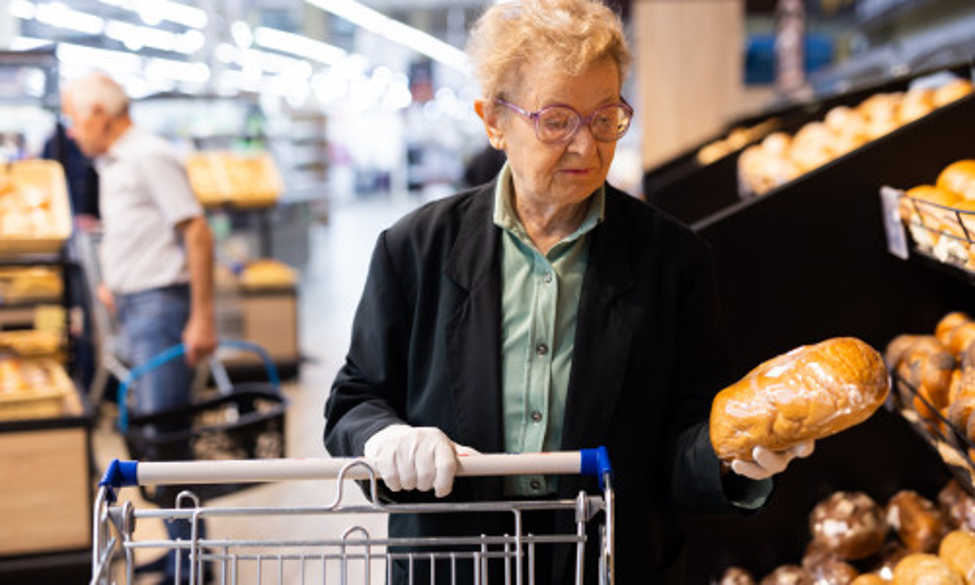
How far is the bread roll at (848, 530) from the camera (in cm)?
239.5
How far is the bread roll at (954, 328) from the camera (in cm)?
232.2
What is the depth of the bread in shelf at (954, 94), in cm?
314.6
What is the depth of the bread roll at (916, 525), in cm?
236.1
